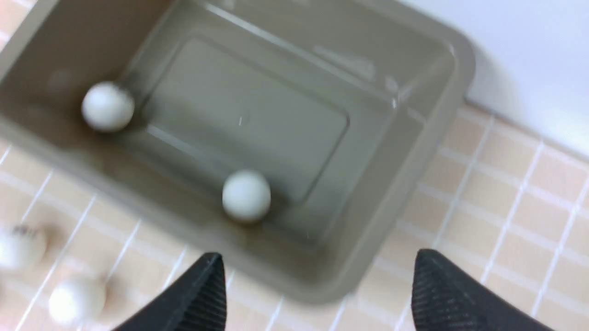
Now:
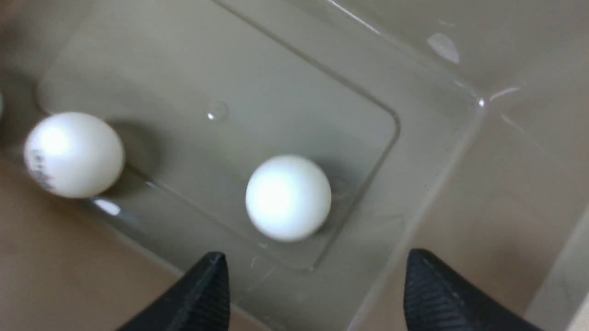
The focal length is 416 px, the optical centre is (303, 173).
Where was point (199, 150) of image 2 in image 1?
[232, 142]
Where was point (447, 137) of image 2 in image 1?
[376, 123]
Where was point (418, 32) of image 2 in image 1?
[354, 65]
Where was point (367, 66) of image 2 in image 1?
[326, 87]
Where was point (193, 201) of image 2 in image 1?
[230, 172]
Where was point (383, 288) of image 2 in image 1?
[345, 214]
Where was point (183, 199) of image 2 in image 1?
[224, 171]
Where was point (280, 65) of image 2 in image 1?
[276, 90]
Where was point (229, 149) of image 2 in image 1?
[249, 140]
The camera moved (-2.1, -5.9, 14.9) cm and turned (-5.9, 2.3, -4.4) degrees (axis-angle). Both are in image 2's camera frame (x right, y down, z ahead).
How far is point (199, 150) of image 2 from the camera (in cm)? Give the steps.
Same point in image 1: (232, 142)
Lens distortion: small
Without the rotation = (232, 142) rotated by (5.9, -2.3, 4.4) degrees = (218, 92)
Shift in y = 92 - 150 = -58 px
Pixels from centre = 92 - 173 = -81 px
Depth = (focal length * move down - pixels from centre * move ahead) / shift = (416 * (-5.9) - (-81) * 14.9) / (-58) = (-2454.4 - (-1206.9)) / (-58) = -1247.5 / (-58) = 21.5 cm
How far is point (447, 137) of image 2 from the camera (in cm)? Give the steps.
Same point in image 1: (376, 123)
Lens distortion: small
Without the rotation = (376, 123) rotated by (5.9, -2.3, 4.4) degrees = (365, 85)
Shift in x = 365 - 447 = -82 px
Pixels from centre = 365 - 303 = 62 px
Depth = (focal length * move right - pixels from centre * move ahead) / shift = (416 * (-2.1) - 62 * 14.9) / (-82) = (-873.6 - 923.8) / (-82) = -1797.4 / (-82) = 21.9 cm
